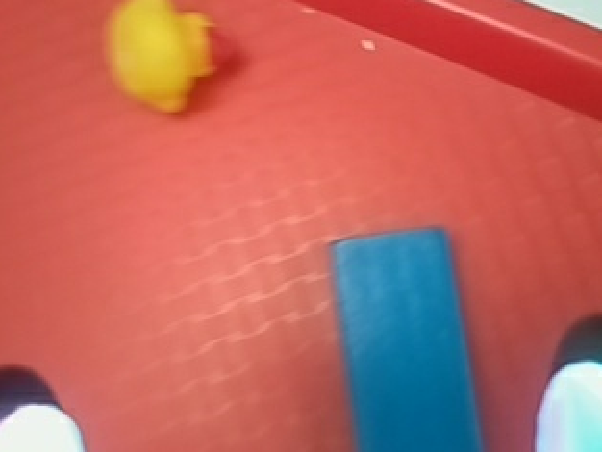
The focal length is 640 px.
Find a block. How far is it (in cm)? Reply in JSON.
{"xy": [408, 362], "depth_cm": 15.2}
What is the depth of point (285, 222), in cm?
17.7
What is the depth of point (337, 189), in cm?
17.7
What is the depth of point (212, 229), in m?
0.179
